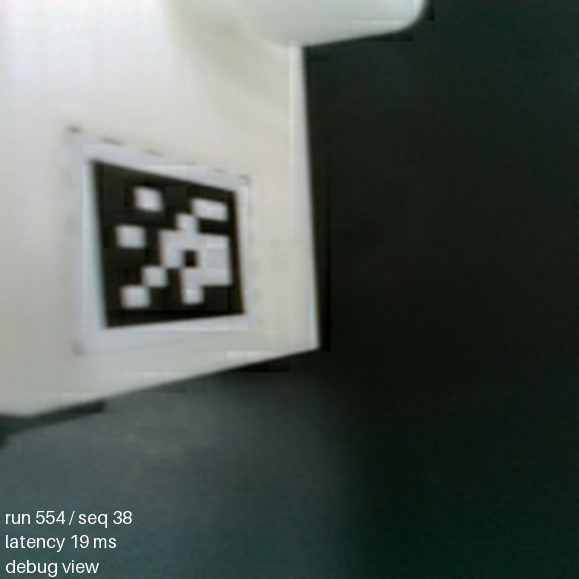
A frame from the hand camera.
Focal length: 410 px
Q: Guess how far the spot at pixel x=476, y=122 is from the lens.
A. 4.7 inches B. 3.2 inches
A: B
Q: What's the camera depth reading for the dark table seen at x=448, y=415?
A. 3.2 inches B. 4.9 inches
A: A
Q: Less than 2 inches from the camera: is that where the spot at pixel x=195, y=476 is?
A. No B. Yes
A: A
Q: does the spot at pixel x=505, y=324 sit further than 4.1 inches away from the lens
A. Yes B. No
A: B
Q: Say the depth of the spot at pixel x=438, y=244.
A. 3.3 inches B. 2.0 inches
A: A
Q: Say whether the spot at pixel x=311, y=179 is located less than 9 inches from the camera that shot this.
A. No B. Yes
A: B
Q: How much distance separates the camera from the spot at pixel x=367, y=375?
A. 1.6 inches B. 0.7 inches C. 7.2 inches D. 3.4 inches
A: D
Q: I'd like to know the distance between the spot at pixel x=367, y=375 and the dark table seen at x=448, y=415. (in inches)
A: 0.5 inches
